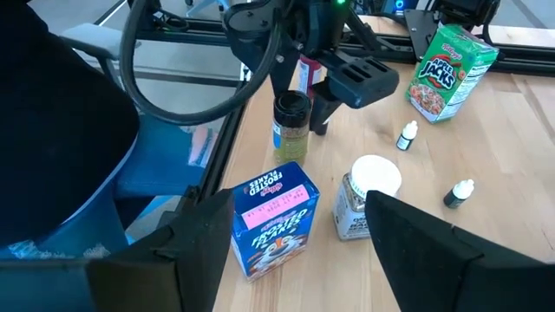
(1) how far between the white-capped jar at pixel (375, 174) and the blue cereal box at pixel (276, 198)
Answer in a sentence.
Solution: The actual distance between the white-capped jar at pixel (375, 174) and the blue cereal box at pixel (276, 198) is close to 9.8 centimeters.
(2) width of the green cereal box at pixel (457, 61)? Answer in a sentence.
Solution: To grasp the green cereal box at pixel (457, 61), the gripper must open about 8.1 centimeters.
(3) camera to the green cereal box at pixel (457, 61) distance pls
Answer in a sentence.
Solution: Along the camera's viewing axis, the green cereal box at pixel (457, 61) is 37.8 centimeters out.
